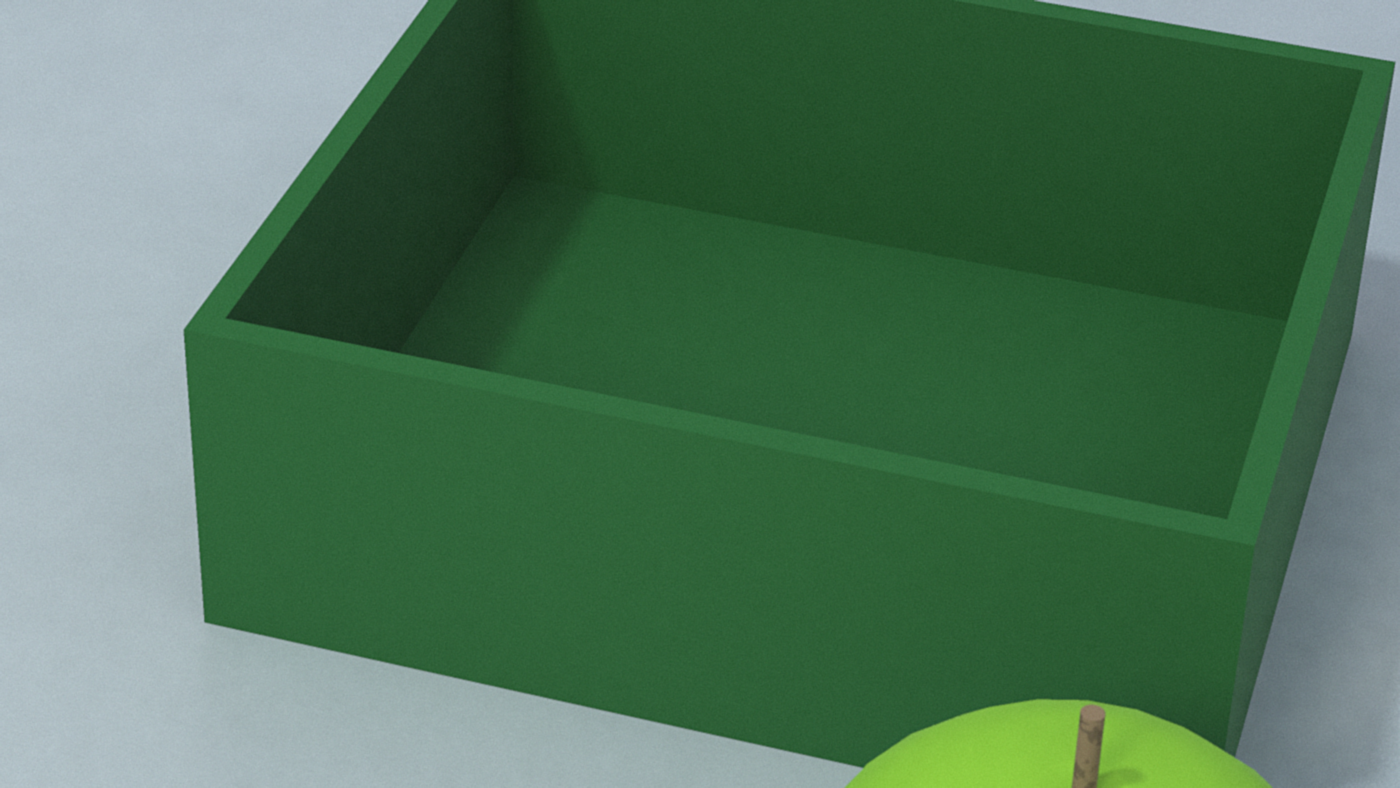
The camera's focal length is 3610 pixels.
[request] From this vantage point, how far off is the point at (1181,426)?
A. 1088 mm
B. 1598 mm
C. 741 mm
D. 505 mm
[reply] D
[request] Where along the depth axis is the tray at (810,290), counting from the camera?
A. 530 mm
B. 910 mm
C. 1563 mm
D. 2684 mm
[reply] A
[request] distance camera the point at (935,285)
A. 532 mm
B. 2381 mm
C. 1125 mm
[reply] A
[request] Distance of the point at (472,213) from the lens?
A. 354 mm
B. 536 mm
[reply] B
